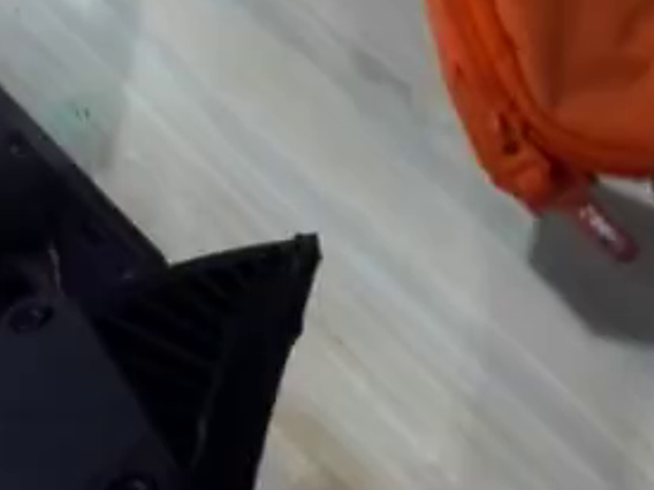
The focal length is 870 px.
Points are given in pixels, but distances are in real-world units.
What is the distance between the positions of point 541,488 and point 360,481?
92mm

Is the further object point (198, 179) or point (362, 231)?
point (198, 179)

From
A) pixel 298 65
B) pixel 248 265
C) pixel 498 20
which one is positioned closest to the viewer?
pixel 248 265

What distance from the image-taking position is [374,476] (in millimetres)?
392

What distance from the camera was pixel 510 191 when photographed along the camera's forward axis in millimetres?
225

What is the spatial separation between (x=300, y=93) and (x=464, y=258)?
9.7cm

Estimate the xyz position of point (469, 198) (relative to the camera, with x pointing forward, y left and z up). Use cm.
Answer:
(32.2, -5.3, 1.7)

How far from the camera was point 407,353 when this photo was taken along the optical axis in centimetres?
36.2

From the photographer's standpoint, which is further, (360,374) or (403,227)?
(360,374)

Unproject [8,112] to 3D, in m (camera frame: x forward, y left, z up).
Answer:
(0.483, 0.159, 0.069)

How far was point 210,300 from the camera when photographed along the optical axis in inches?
6.60

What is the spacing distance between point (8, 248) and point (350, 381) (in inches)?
7.41

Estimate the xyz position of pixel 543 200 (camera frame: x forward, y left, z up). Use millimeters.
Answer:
(224, -57, 11)

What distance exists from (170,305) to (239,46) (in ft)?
0.76

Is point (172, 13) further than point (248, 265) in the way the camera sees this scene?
Yes

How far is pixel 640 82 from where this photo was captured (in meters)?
0.21

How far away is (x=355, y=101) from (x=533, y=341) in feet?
0.38

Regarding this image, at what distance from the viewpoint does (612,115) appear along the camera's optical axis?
211 mm

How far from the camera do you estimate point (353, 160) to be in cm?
35.4

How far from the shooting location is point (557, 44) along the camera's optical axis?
0.665ft

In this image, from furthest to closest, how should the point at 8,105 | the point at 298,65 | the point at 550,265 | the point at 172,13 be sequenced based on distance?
the point at 8,105, the point at 172,13, the point at 298,65, the point at 550,265

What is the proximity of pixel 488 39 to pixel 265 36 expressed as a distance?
17.9 centimetres

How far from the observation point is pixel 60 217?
1.549 feet
